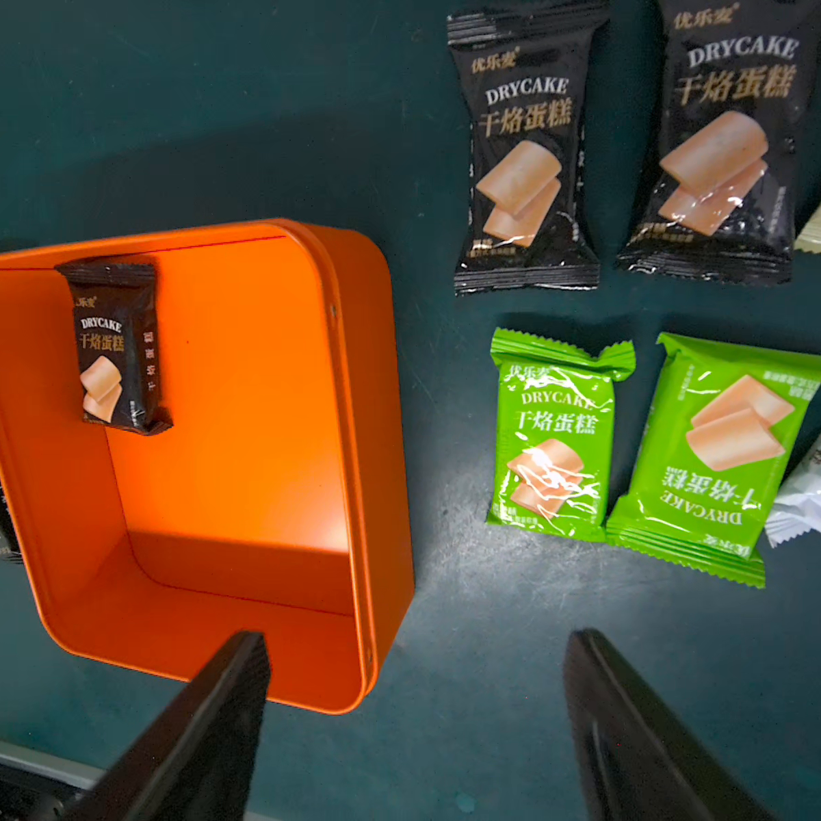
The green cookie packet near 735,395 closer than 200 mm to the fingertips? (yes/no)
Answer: Yes
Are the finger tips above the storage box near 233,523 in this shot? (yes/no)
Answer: No
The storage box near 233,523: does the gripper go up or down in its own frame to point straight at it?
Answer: down
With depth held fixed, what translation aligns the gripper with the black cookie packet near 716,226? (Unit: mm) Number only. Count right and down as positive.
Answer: (+97, -69)
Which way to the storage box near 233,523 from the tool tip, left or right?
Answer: left
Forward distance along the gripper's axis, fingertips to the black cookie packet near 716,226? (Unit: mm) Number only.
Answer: 96
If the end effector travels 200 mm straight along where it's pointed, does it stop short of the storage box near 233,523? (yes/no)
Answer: No
